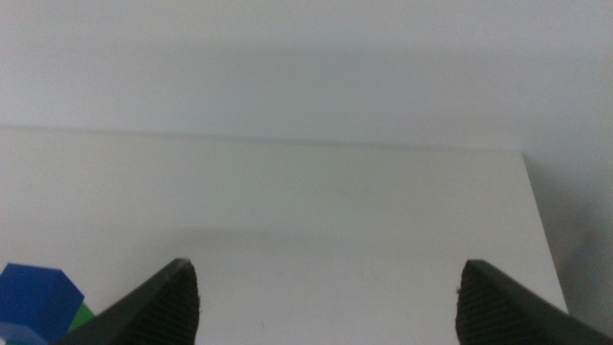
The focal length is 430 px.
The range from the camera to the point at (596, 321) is 67 cm.
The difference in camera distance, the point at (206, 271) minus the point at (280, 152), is -14 cm.
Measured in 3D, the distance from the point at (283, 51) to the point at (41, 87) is 38 cm.
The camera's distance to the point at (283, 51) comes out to 56 cm.
